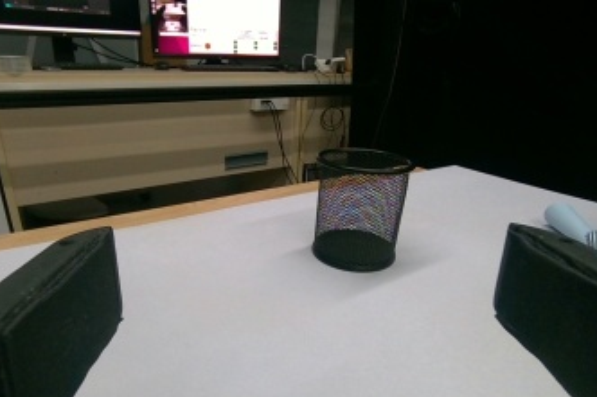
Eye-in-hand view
> I'm curious how long the pen cup located at (362, 173) is.
Roughly 122 mm
> How wide does the hand have to open to take the pen cup located at (362, 173)?
Roughly 77 mm
